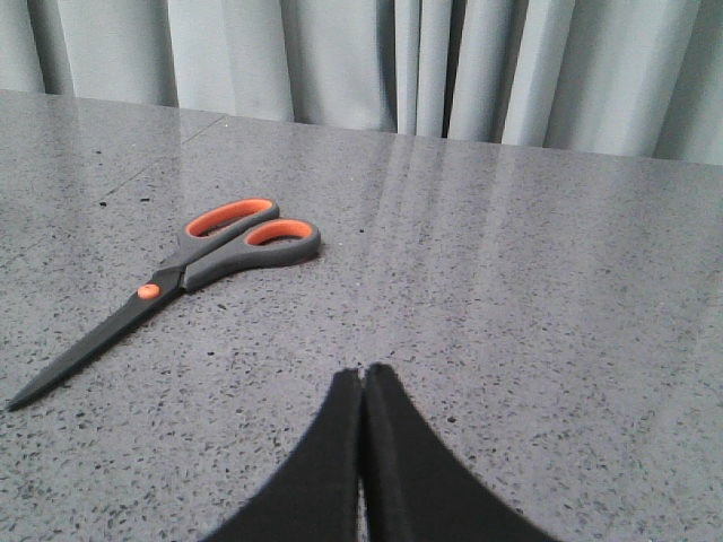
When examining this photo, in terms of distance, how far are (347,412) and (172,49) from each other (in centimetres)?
60.6

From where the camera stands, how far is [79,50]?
0.602 meters

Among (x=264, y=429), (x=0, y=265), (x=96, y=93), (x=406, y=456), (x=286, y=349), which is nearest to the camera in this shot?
(x=406, y=456)

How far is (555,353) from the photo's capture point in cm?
26.4

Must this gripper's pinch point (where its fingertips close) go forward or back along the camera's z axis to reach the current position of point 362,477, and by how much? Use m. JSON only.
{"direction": "back", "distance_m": 0.030}

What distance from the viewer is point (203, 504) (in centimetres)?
18.0

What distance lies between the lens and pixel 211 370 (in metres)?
0.236

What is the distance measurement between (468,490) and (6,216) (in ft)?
1.211

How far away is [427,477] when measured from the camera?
0.073 meters

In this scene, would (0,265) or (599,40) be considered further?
(599,40)

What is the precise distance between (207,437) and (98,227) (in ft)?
0.649

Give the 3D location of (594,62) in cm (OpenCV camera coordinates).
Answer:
(23.9, -20.6, 58.3)

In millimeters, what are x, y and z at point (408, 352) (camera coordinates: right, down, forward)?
(20, 44, 257)

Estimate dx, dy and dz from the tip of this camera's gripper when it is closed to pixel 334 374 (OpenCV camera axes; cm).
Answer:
(-1.4, 1.8, 12.1)

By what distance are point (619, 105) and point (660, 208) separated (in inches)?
7.19

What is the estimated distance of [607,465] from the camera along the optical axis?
206 mm

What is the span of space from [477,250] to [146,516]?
0.249 m

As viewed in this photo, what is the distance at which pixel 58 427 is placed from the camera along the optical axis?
0.203 m

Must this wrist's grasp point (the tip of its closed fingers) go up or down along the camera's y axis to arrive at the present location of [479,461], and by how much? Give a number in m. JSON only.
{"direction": "down", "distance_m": 0.042}

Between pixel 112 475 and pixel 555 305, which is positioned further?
pixel 555 305

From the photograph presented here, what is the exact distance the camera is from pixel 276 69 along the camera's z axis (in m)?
0.599

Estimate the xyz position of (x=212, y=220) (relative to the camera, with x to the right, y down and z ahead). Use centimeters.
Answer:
(-9.7, -2.4, 35.2)

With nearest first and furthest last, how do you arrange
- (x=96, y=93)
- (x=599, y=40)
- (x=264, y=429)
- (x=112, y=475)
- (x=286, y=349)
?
(x=112, y=475) → (x=264, y=429) → (x=286, y=349) → (x=599, y=40) → (x=96, y=93)

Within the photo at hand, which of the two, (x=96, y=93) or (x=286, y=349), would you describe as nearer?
(x=286, y=349)

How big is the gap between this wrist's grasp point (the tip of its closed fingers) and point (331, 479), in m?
0.044

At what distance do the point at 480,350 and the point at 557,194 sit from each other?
251mm

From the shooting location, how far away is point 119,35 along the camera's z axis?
23.45 inches
